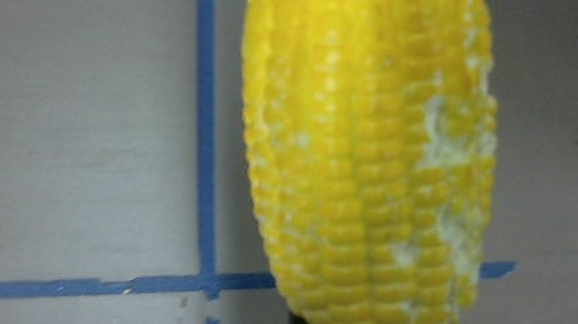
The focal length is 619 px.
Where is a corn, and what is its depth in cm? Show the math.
Pixel: (371, 213)
Edges: (249, 175), (493, 169)
Size in pixels = sqrt((493 - 249)**2 + (175 - 169)**2) = 244 px
Actual size ~ 4.6 cm
Distance from the camera = focal length * actual size / size in pixels = 619 * 4.6 / 244 = 11.7 cm
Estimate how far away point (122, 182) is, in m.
0.358
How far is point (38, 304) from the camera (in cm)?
36.2
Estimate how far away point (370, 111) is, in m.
0.106
